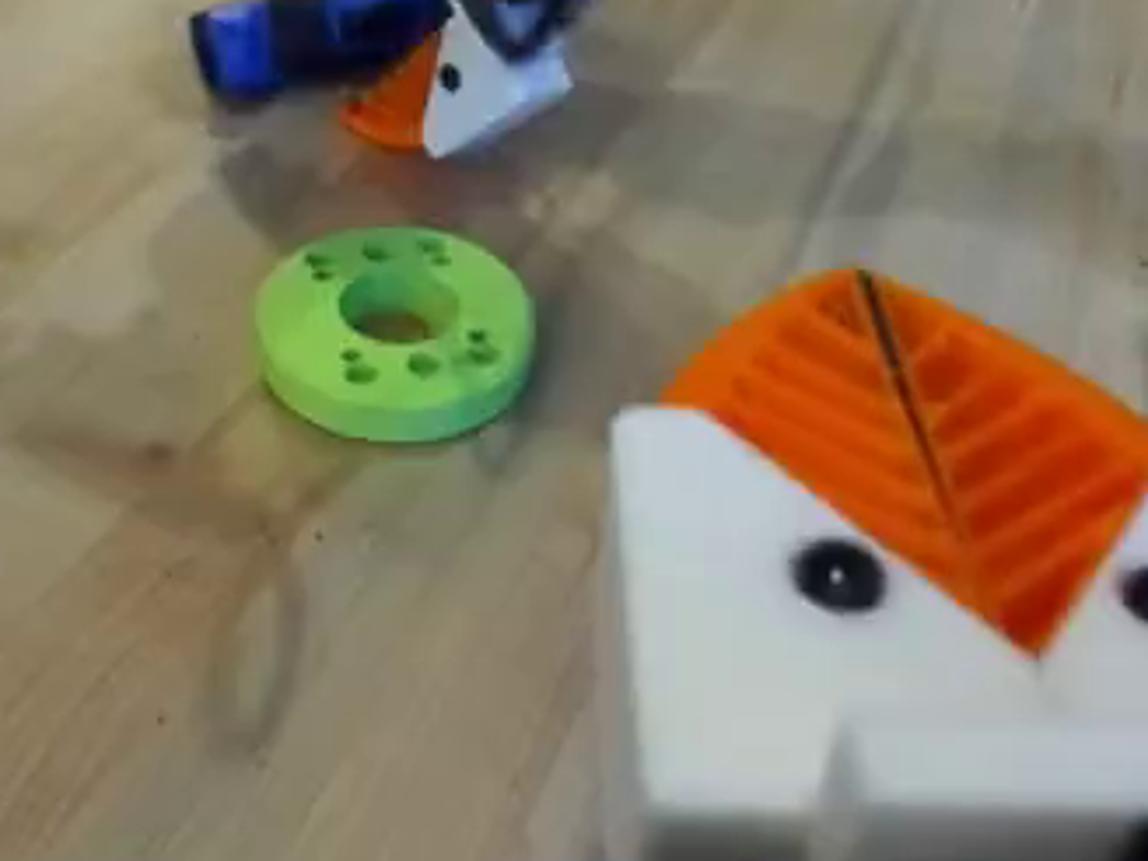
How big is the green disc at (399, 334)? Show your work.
Physical span ≈ 8.6 cm
Edges: (257, 334), (533, 334)
Span in pixels = 533 - 257 = 276 px
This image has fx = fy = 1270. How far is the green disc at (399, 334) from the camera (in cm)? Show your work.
Depth = focal length × physical span / span in pixels = 1270 × 8.6 / 276 = 39.6 cm
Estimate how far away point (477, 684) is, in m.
0.325
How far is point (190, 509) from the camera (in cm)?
35.9
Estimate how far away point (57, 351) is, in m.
0.402
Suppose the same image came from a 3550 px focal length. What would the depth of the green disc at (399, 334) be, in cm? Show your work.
Depth = focal length × physical span / span in pixels = 3550 × 8.6 / 276 = 110.6 cm
